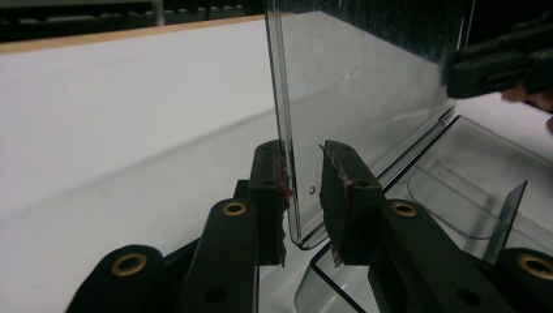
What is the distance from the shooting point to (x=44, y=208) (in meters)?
0.147

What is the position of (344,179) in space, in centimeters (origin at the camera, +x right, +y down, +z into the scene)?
(1.8, 0.6, 7.4)

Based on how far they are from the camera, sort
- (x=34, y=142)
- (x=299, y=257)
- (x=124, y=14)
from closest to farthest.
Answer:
(x=299, y=257) < (x=34, y=142) < (x=124, y=14)

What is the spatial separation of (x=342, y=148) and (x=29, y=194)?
16.7 cm

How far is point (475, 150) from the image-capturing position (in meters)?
0.208

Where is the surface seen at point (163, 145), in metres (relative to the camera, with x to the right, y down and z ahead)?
(-0.078, -0.007, 0.197)

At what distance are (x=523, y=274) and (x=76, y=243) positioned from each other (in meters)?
0.168

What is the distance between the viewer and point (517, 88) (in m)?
0.193

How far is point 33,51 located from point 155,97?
0.130m

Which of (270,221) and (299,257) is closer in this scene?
(270,221)

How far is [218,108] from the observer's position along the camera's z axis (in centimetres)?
24.1

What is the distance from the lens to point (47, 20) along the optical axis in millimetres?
1609

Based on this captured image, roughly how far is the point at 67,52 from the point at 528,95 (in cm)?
38.8

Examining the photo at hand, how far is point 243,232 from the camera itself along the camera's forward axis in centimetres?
6.2

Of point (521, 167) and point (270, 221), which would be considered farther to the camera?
point (521, 167)

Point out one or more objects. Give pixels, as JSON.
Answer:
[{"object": "lid", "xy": [365, 85]}]

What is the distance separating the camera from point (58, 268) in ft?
0.417

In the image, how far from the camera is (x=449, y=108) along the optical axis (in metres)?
0.208
